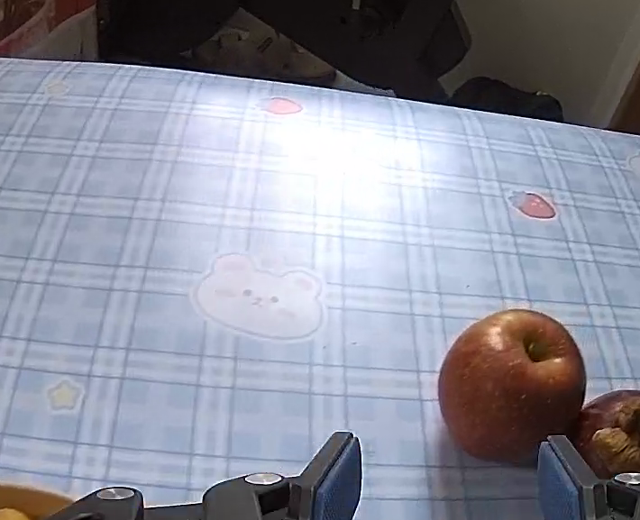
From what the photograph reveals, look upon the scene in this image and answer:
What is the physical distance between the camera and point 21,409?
0.902ft

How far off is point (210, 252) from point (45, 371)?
107 mm

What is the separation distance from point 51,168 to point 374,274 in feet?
0.67

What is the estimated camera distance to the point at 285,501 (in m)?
0.11

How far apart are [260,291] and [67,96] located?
216mm

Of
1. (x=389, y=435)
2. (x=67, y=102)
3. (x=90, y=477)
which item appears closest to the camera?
(x=90, y=477)

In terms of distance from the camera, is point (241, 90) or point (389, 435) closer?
point (389, 435)

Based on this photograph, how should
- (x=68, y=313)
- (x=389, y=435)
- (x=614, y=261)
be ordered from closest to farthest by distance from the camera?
(x=389, y=435) → (x=68, y=313) → (x=614, y=261)

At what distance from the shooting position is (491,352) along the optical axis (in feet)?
0.84

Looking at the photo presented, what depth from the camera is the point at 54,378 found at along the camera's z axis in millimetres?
288

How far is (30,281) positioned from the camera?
324 millimetres

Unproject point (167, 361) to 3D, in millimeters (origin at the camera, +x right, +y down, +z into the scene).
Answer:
(-71, 45, 302)

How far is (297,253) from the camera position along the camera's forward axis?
357mm

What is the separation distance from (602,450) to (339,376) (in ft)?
0.41

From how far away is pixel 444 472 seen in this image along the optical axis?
0.28 meters

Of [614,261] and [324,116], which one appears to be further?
[324,116]

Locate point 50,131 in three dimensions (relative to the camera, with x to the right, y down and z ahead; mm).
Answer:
(-175, -82, 406)

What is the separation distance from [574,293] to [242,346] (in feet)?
0.61

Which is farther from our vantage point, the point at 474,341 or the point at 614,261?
the point at 614,261

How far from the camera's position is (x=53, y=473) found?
25.8 centimetres

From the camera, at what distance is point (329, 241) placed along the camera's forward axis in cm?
36.6

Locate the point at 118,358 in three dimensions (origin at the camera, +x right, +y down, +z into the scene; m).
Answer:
(-0.094, 0.044, 0.300)

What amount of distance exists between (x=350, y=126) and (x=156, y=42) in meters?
0.89
